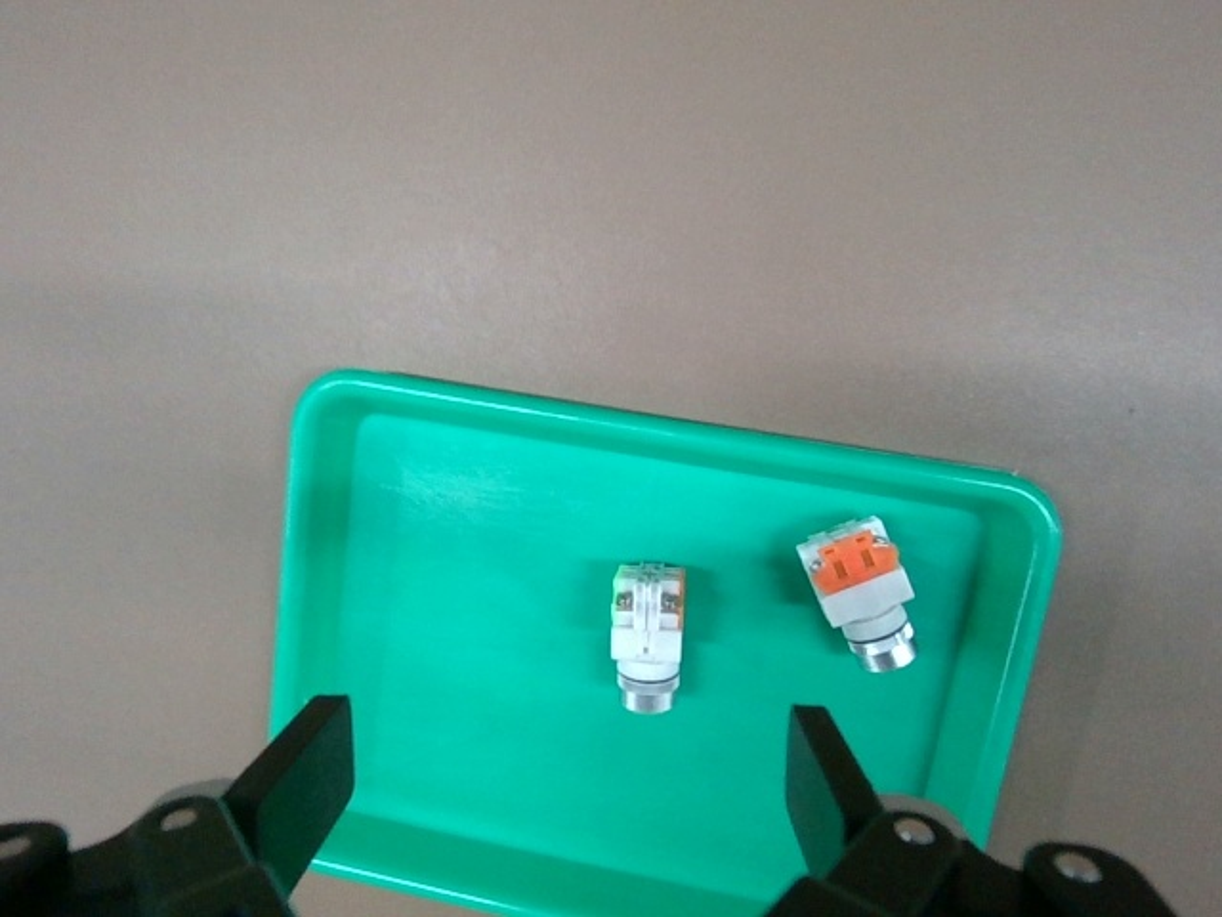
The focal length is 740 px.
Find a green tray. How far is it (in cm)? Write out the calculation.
Position in the image: (464, 520)
Endpoints: (281, 617), (1012, 734)
Size in pixels = √((1012 − 281)² + (734 − 617)²) = 740 px
Actual size ≈ 33.4 cm
Depth = focal length × actual size ÷ size in pixels = 740 × 33.4 ÷ 740 = 33.4 cm
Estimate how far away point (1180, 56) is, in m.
0.29
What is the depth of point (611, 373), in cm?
33.7
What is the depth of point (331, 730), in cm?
14.0
